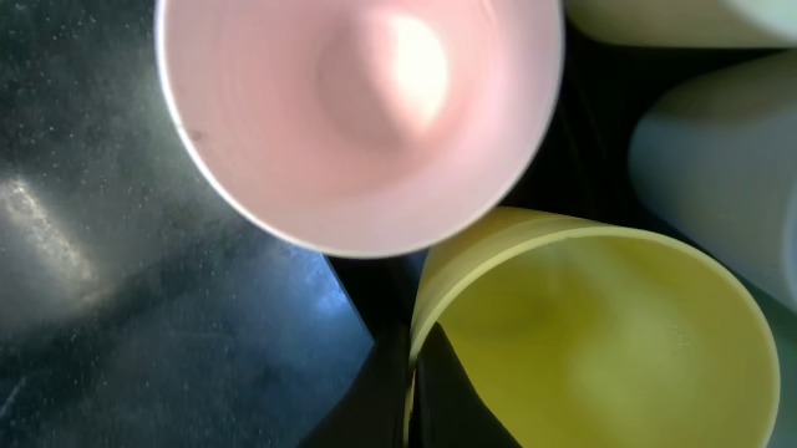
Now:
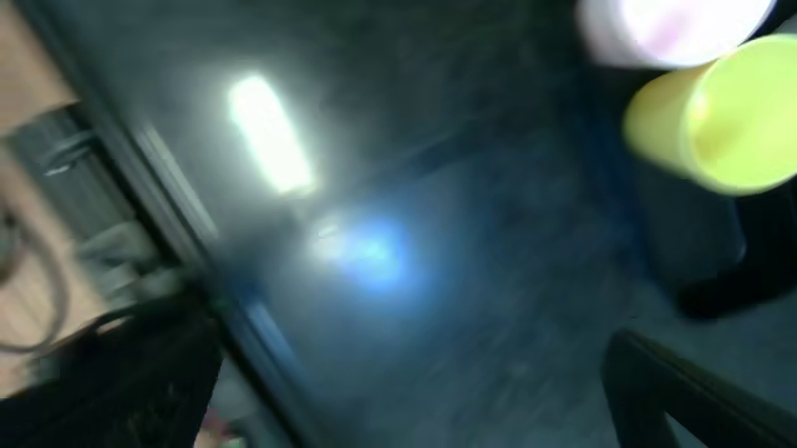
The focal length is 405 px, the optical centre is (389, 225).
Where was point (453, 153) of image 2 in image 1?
[165, 291]
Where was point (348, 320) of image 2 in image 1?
out of view
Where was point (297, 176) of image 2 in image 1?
out of view
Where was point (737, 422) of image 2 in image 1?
on the gripper
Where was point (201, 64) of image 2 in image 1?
out of view
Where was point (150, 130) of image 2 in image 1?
out of view
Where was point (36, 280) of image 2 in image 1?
out of view
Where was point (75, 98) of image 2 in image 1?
out of view
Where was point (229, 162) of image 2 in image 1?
out of view
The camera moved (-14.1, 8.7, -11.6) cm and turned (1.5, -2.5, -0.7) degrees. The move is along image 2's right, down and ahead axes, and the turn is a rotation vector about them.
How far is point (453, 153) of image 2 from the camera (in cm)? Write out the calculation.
Match in image 1: (165, 291)
Lens distortion: small
Without the rotation = (165, 291) rotated by (-1.5, 2.5, 0.7) degrees = (186, 298)
Disparity in x = 186 - 453 = -267 px
Pixels from centre = 186 - 389 = -203 px
Depth = (focal length * move right - pixels from centre * move ahead) / disparity = (405 * (-14.1) - (-203) * (-11.6)) / (-267) = (-5710.5 - 2354.8) / (-267) = -8065.3 / (-267) = 30.2 cm
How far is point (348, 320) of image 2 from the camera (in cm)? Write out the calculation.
Match in image 1: out of view, so can't triangulate
Estimated depth ~ 33.1 cm
